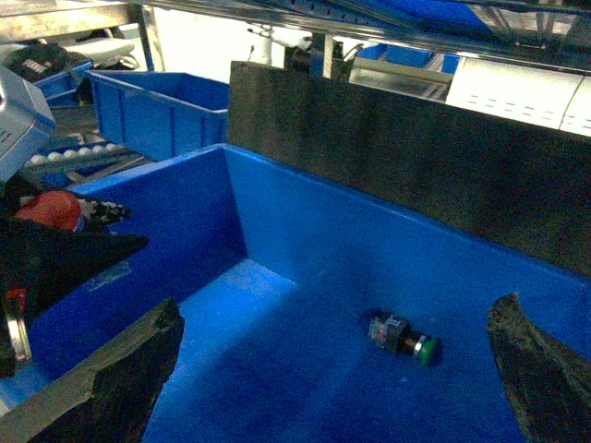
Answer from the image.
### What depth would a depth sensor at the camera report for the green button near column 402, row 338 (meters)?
0.433

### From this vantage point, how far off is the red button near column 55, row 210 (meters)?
0.233

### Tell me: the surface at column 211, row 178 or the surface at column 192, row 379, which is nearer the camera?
surface at column 192, row 379

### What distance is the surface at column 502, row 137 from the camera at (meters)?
0.343

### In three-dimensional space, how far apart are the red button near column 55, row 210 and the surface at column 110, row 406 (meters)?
0.208

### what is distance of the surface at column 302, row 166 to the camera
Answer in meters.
0.476

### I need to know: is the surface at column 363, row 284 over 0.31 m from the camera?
yep

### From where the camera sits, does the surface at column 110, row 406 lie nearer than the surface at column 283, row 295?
yep

